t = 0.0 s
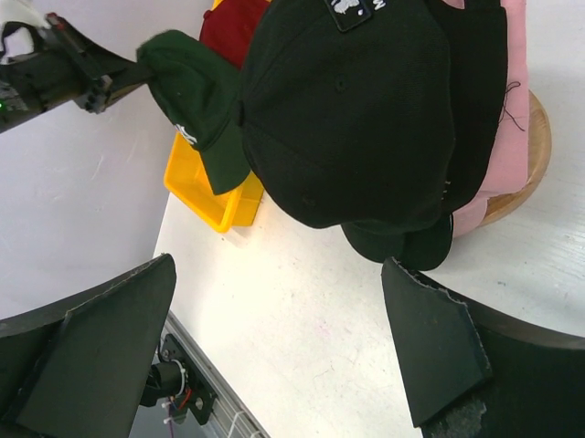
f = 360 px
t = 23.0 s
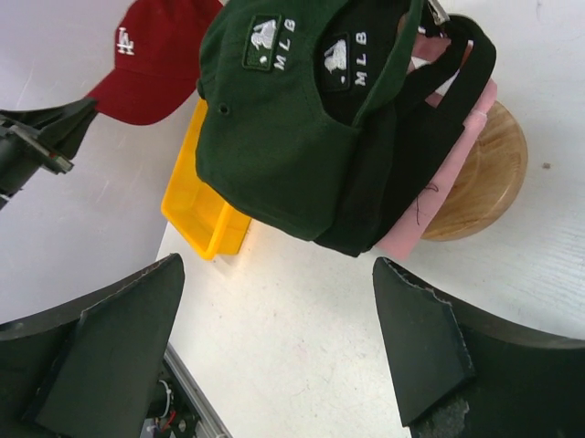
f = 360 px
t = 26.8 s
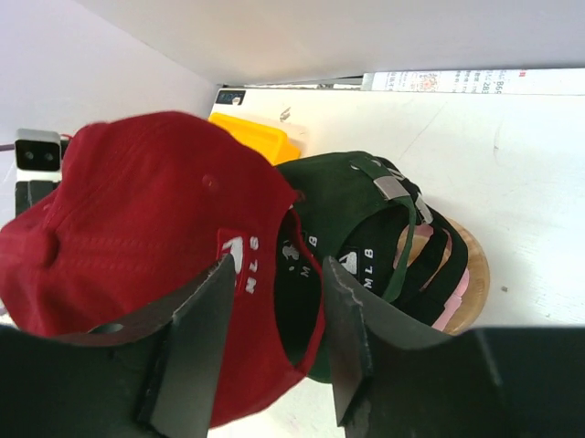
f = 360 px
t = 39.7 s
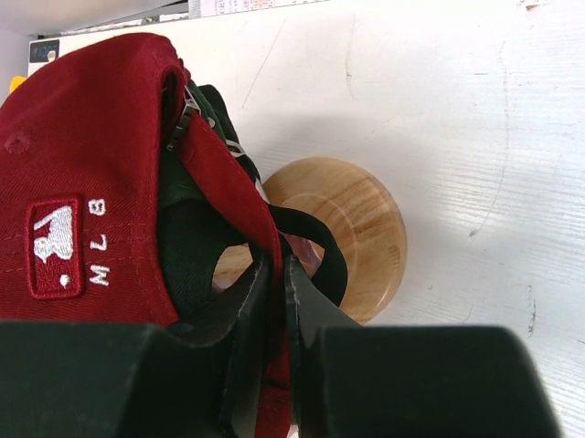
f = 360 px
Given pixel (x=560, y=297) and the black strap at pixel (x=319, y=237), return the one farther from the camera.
Pixel (x=560, y=297).
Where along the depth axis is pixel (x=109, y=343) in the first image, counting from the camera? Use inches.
4 inches.
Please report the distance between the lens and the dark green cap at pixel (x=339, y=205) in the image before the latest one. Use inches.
10 inches.
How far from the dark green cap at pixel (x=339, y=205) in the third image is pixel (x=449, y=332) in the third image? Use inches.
9 inches.
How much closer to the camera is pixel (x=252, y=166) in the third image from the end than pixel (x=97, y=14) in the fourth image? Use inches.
13 inches.
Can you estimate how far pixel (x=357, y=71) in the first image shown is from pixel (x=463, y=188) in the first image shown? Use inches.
4 inches.
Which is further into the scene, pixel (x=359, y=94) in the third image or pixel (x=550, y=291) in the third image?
Pixel (x=359, y=94) in the third image.
